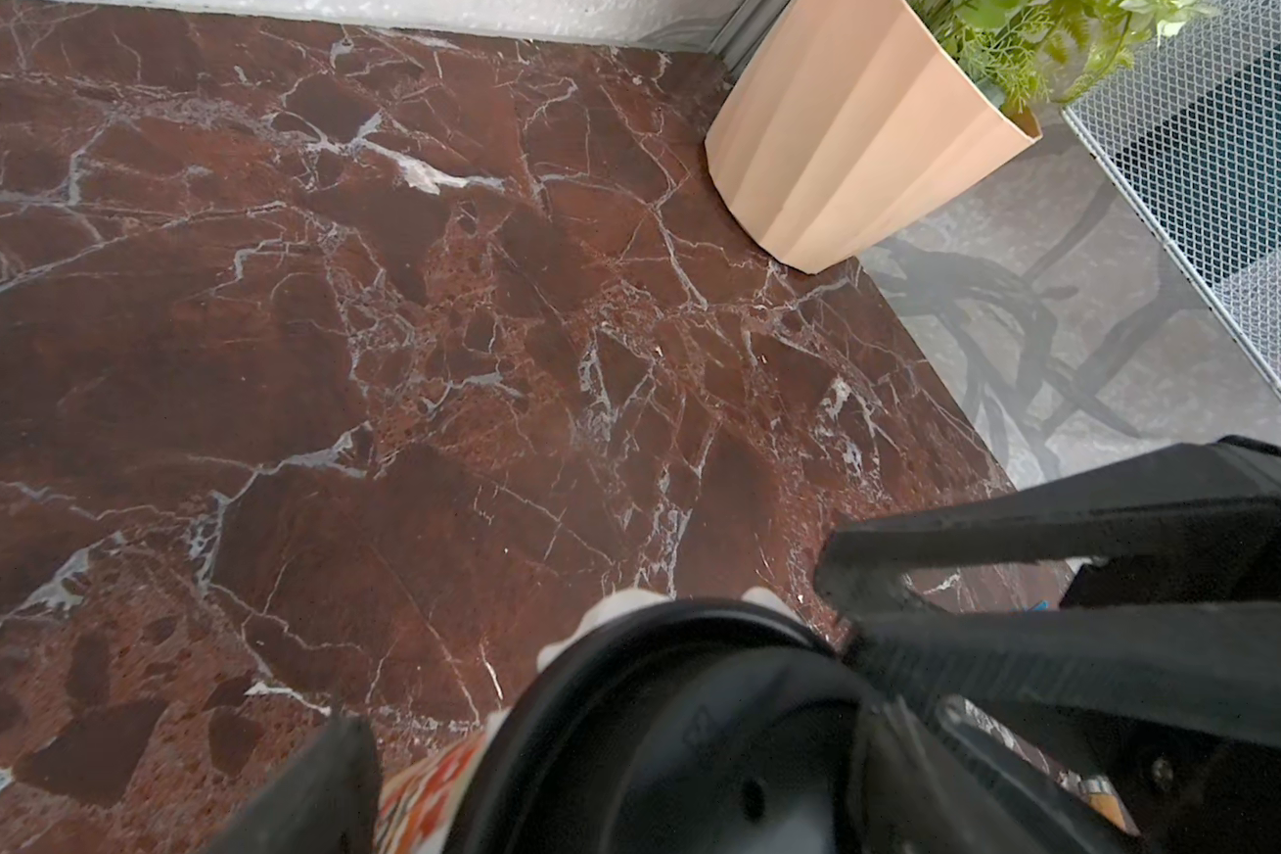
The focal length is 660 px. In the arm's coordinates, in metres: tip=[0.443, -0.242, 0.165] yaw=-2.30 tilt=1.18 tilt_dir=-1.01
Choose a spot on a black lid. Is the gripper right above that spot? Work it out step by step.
Black lid: pixel (698, 758)
Where the gripper would land: (615, 747)
Error right in the picture ≈ 0.000 m
Error up in the picture ≈ -0.003 m
Picture right, in the arm's axes = (cos(yaw), sin(yaw)) = (cos(-2.30), sin(-2.30)) = (-0.666, -0.746)
Picture up, in the arm's axes = (-sin(yaw), cos(yaw)) = (0.746, -0.666)
Move = error right * picture right + error up * picture up = 0.000 * (-0.666, -0.746) + (-0.003) * (0.746, -0.666) = (-0.002, 0.002) m
New position = tip + move = (0.443, -0.242) + (-0.002, 0.002) = (0.441, -0.240) m
Length of the move = sqrt((-0.002)^2 + 0.002^2) = 0.003 m
Lined up (within 0.02 m)? 0.003 < 0.02, so yes
